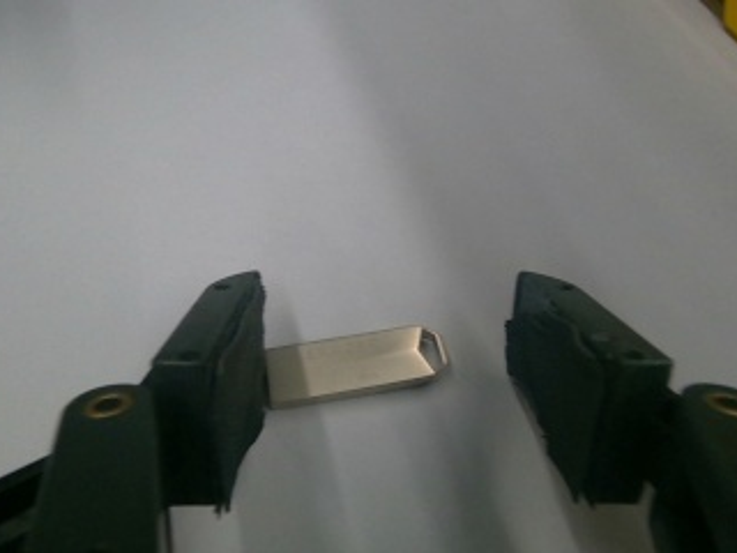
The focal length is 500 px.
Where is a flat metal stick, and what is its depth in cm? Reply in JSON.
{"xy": [355, 367], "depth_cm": 10.8}
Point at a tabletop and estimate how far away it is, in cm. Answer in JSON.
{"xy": [206, 139], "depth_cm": 14.2}
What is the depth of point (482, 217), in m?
0.131
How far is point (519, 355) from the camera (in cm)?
10.1
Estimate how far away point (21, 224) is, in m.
0.124
